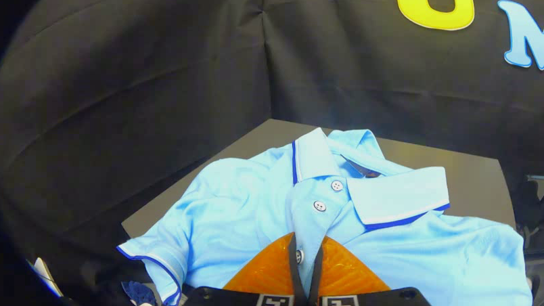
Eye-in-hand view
Input: Work out which of the dark table seen at (469,180) and pixel (354,225) is closer to the camera. Return JSON.
Output: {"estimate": "pixel (354,225)"}
Input: Which is the more faraway one, pixel (427,216) or pixel (159,78)? Return JSON.
Output: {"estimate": "pixel (159,78)"}
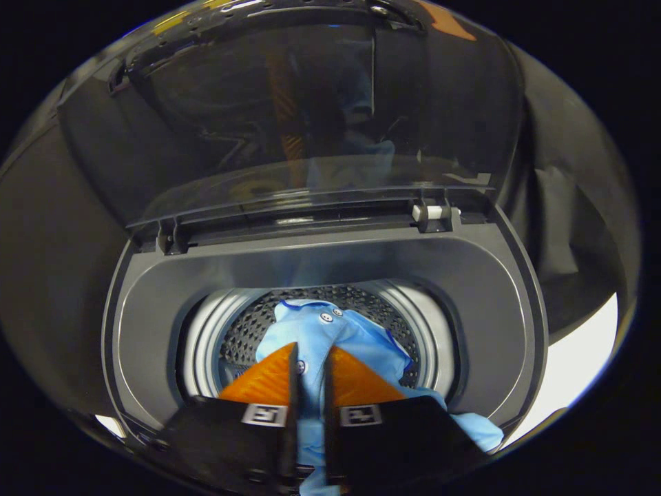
Input: Which is the more faraway one, pixel (280,191) or the raised lid seen at (297,117)? Return JSON.
Output: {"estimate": "pixel (280,191)"}
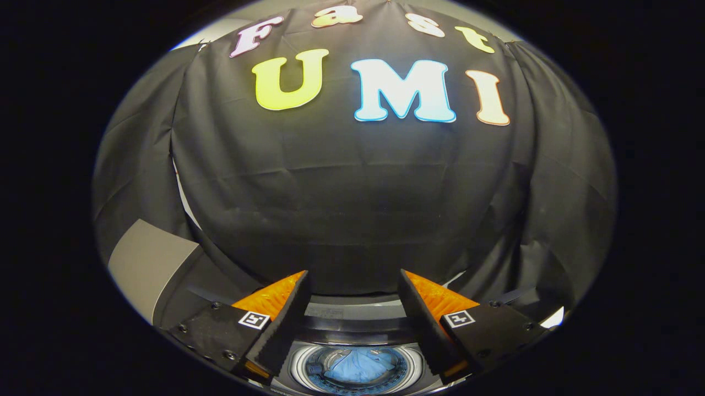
Input: Which is the more faraway one, pixel (354,117) or pixel (461,243)? Return JSON.
Output: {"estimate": "pixel (461,243)"}
